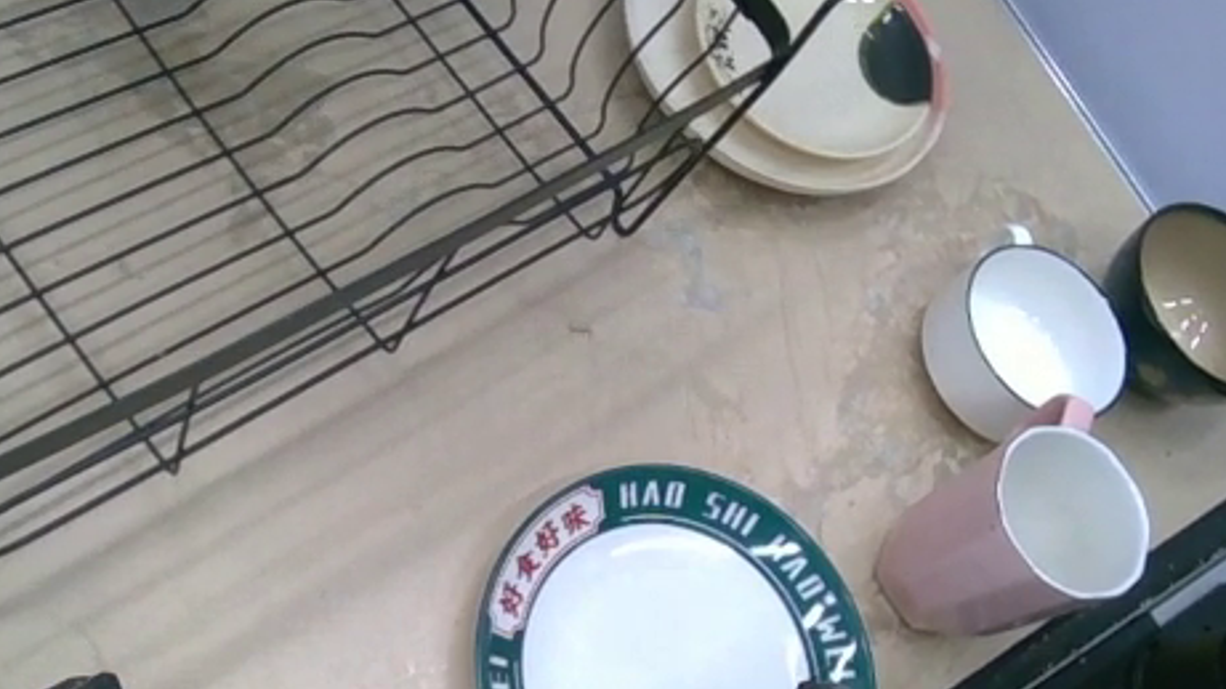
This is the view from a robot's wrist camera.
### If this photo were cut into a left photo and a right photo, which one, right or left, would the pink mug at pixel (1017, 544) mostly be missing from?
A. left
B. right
A

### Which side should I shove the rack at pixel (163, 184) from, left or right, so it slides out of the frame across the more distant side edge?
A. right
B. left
B

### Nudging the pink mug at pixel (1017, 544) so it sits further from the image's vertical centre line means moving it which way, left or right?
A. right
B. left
A

